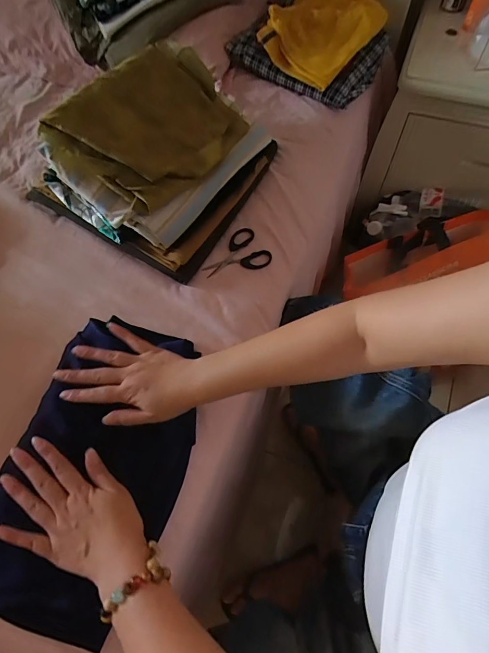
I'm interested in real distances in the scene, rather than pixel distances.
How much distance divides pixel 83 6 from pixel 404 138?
0.678 m

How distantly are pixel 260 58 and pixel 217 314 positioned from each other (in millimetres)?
500

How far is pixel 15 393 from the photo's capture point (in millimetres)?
464

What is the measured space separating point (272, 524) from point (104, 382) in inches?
47.73

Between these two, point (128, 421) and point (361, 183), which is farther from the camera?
point (361, 183)

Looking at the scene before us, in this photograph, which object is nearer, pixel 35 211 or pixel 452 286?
pixel 452 286

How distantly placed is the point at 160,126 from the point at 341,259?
0.575 meters

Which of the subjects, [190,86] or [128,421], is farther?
[190,86]

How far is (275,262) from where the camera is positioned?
0.601 meters

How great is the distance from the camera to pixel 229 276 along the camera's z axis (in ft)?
1.840

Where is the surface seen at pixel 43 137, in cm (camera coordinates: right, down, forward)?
(-24.9, -23.2, 46.3)

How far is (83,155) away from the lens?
459mm

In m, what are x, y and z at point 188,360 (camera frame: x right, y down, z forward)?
(-0.065, 0.040, 0.423)

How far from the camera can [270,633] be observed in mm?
430

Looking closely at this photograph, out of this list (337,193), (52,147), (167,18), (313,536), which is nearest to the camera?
(52,147)

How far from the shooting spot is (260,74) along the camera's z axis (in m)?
0.714

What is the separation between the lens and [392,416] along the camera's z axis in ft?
1.588

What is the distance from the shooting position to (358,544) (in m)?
0.407

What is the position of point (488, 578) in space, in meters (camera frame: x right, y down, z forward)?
(0.122, 0.126, 0.180)

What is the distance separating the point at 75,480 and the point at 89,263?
0.312m

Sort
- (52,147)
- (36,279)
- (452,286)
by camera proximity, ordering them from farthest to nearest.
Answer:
(36,279) > (52,147) > (452,286)

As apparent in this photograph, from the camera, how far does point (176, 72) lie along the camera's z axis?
1.747 feet

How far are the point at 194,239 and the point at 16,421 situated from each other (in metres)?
0.343
